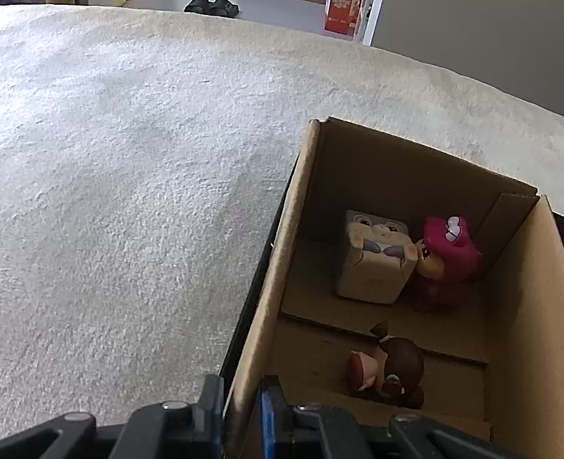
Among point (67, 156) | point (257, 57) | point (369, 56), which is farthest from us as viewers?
point (369, 56)

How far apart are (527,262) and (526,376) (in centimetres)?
7.1

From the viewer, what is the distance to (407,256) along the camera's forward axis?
0.25 metres

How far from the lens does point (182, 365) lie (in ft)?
0.78

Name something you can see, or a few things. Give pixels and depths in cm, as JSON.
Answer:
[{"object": "open cardboard box", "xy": [555, 311], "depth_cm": 19.8}]

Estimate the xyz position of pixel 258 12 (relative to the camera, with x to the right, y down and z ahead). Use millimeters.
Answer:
(-104, -1171, 2217)

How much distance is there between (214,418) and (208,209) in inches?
9.42

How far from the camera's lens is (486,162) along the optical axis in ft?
1.62

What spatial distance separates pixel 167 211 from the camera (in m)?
0.33

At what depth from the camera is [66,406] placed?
0.21 m

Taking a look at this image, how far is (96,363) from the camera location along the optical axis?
0.23 metres

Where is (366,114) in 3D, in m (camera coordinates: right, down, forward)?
(0.102, -0.138, 0.520)

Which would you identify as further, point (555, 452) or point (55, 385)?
point (55, 385)

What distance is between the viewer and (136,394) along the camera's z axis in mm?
220

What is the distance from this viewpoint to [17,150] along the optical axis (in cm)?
36.0

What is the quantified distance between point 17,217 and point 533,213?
0.36 m

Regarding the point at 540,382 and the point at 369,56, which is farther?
the point at 369,56

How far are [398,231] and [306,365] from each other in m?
0.10
